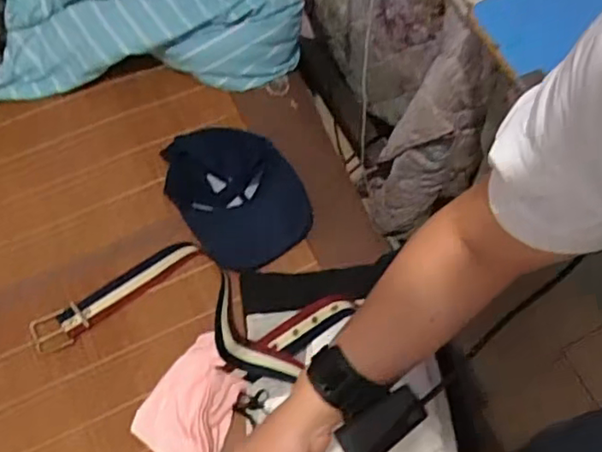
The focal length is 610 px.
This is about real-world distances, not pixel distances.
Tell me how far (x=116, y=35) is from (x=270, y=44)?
0.763 ft

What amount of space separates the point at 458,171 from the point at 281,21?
37.0cm

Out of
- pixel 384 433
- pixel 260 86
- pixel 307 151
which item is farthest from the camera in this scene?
pixel 307 151

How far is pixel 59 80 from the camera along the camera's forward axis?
0.963 metres

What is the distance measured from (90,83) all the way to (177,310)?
15.64 inches

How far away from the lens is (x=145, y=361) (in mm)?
810

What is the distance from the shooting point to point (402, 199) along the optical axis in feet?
3.531

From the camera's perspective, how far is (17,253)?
87.9 centimetres

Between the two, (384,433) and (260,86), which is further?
(260,86)

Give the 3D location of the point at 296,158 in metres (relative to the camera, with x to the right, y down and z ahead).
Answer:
(-0.008, -0.122, 1.102)

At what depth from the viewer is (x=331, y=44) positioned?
48.73 inches

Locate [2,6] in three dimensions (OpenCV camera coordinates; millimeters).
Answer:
(-449, -330, 933)

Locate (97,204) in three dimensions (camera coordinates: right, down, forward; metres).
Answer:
(-0.302, -0.032, 0.914)

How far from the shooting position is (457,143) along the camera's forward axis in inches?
34.78

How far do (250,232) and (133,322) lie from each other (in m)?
0.202

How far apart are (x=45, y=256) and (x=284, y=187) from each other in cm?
35.7

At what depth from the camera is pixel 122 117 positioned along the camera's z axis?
37.75 inches

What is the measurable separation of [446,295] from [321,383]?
0.405ft

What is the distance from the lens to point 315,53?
1284 millimetres

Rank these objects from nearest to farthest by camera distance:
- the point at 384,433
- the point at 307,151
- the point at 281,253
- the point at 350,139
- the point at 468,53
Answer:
the point at 384,433, the point at 468,53, the point at 281,253, the point at 307,151, the point at 350,139

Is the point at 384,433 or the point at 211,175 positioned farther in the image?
the point at 211,175

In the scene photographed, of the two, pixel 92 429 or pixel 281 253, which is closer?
pixel 92 429

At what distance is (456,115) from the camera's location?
0.807 m
